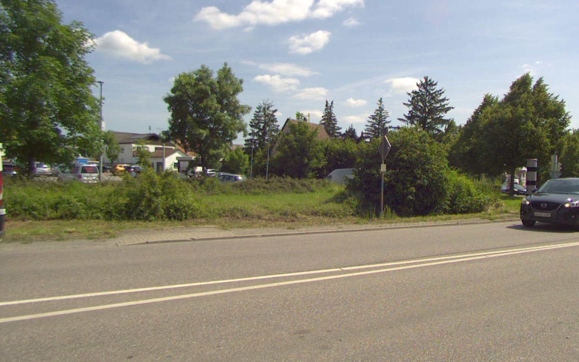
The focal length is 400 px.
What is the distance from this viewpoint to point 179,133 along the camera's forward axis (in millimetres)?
25864

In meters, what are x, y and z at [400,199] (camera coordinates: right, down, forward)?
(5.82, 0.90, 20.69)

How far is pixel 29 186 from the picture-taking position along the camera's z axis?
5.94 metres

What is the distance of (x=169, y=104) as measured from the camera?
2634 centimetres

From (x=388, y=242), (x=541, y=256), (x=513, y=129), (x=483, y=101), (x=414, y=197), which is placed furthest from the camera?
(x=483, y=101)

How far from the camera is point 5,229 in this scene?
5.80 meters

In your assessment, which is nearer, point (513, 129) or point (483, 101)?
point (513, 129)

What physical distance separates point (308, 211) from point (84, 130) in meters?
11.3

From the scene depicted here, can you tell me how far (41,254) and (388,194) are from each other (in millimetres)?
15514

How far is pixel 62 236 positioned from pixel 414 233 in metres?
8.54

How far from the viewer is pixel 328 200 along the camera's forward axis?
20.4 m

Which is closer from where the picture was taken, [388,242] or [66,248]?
[66,248]

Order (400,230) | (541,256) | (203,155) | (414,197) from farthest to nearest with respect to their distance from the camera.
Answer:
(203,155), (414,197), (400,230), (541,256)

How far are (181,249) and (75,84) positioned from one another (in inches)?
554

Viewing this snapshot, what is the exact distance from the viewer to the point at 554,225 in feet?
41.2

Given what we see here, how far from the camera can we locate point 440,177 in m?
19.9

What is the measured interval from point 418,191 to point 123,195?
44.1 feet

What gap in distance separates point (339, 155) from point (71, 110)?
3677cm

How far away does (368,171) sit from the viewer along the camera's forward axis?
2090 cm

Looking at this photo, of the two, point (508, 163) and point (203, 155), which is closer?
point (203, 155)

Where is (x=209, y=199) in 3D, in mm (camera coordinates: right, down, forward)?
(-3573, 815, 18522)

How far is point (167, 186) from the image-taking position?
1558cm

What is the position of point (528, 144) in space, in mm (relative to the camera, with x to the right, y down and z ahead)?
(18718, -2780, 30373)
